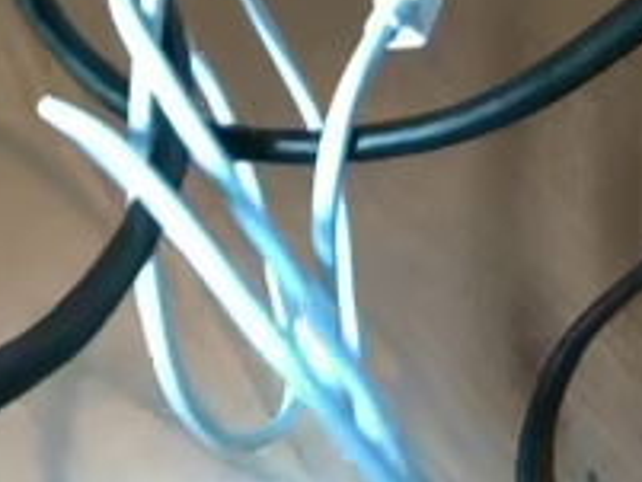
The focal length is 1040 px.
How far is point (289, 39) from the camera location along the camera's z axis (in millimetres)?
324

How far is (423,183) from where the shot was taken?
0.964 ft

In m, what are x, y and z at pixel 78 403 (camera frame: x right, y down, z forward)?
(-0.072, 0.048, 0.310)

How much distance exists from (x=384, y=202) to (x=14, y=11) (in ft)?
0.539

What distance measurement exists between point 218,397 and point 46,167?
0.337 ft

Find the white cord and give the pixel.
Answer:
(247, 282)

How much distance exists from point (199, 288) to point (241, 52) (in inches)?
3.07

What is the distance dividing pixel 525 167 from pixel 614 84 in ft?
0.110

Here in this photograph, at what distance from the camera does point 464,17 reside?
0.305m

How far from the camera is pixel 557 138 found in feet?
0.931

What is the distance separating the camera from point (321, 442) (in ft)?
0.925

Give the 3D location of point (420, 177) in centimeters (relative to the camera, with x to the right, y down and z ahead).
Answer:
(2.8, -1.9, 29.5)

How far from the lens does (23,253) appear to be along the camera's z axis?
0.333m

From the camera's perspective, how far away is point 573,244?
0.274m

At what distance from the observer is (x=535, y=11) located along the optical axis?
298mm
